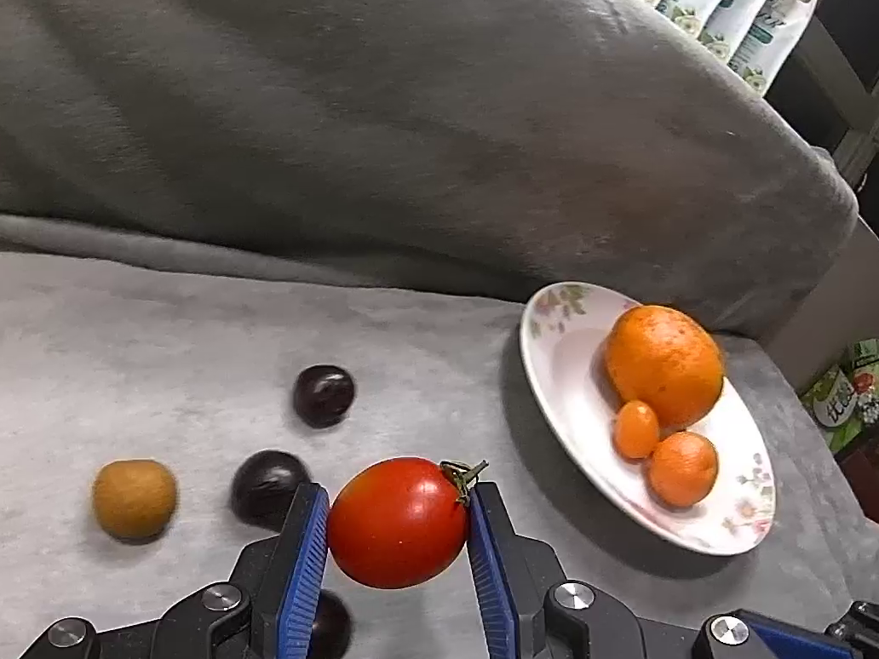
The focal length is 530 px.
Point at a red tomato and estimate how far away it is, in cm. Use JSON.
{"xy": [396, 521], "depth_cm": 11.0}
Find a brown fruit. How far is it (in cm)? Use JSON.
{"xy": [135, 490], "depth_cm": 13.6}
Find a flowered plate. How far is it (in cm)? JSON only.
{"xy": [566, 322], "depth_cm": 28.4}
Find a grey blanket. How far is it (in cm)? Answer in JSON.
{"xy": [291, 53], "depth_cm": 17.0}
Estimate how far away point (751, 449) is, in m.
0.26
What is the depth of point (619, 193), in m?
0.27
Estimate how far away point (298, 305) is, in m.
0.24
